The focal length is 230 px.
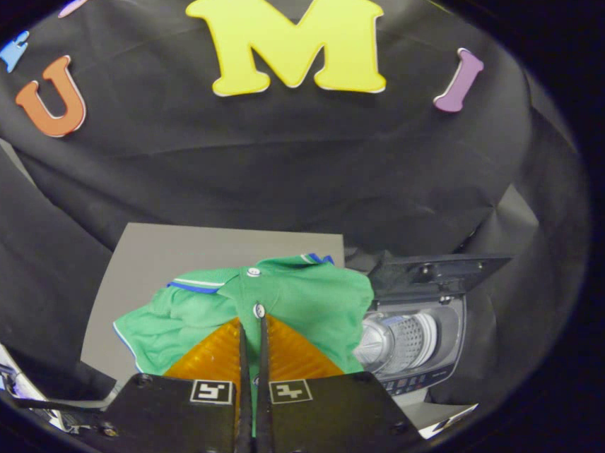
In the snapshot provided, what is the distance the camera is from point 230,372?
0.232 feet

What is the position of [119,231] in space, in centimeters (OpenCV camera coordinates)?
(-83.0, 2.1, 79.5)

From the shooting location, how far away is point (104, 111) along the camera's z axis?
32.6 centimetres

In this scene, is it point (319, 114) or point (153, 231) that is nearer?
point (153, 231)

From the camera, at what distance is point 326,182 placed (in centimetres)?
71.9

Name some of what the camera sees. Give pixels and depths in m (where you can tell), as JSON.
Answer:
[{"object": "dark control panel", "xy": [420, 380]}, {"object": "green shirt", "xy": [292, 304]}, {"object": "grey board", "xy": [194, 255], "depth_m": 0.296}, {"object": "small washing machine", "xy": [420, 339]}]

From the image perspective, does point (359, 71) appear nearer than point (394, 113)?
Yes

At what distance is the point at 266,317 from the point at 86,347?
0.327 m

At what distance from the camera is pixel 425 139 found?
0.569 metres

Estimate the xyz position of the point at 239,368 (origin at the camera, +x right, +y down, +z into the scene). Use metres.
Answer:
(-0.023, 0.069, 0.075)

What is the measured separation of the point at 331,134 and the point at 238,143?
0.799 feet

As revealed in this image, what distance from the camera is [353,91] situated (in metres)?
0.410

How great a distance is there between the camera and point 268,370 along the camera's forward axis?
0.249ft

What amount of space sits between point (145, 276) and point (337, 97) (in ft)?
1.790

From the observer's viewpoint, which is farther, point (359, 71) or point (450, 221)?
point (450, 221)

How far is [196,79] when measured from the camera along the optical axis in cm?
33.7

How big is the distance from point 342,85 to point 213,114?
0.301 metres

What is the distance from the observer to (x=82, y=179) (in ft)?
1.648
